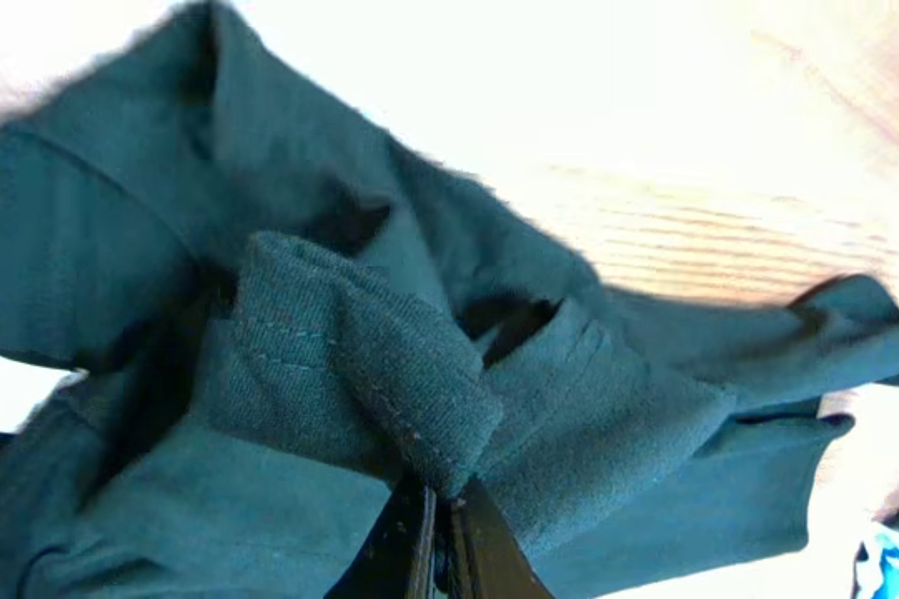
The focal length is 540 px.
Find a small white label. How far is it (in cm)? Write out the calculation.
Location: (2, 391)
Edge pixels: (8, 433), (24, 363)
Apparent size = sqrt((24 - 8)^2 + (433 - 363)^2) = 72 px
Actual size ≈ 2.6 cm
Distance from the camera = focal length * actual size / apparent size = 540 * 2.6 / 72 = 19.5 cm
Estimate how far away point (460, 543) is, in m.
0.066
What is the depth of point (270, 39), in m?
0.213
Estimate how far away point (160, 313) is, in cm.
20.4
